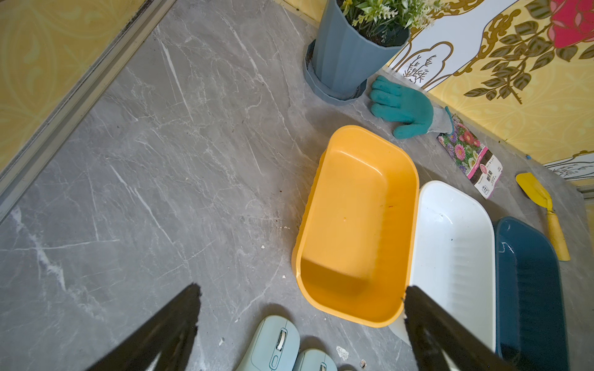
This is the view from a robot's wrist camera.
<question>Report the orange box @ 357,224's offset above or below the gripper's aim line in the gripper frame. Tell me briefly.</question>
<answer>Shift 5 inches down.</answer>
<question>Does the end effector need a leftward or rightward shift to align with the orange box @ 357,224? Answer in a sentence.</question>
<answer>Aligning the TCP with the orange box @ 357,224 requires a shift to the right.</answer>
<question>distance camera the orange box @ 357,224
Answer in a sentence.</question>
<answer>The image puts the orange box @ 357,224 at a depth of 14 inches.</answer>
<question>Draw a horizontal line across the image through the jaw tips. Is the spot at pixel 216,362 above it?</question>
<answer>No.</answer>
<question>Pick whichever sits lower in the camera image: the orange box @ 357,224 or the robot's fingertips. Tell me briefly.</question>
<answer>The robot's fingertips are lower in the camera image.</answer>
